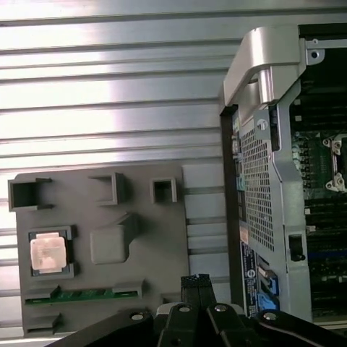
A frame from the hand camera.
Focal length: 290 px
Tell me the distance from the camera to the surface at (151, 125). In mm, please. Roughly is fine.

384 millimetres

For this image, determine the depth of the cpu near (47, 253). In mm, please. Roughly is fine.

355 millimetres

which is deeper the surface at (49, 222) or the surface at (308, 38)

The surface at (49, 222)

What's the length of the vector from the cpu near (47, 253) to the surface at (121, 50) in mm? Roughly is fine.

280 millimetres

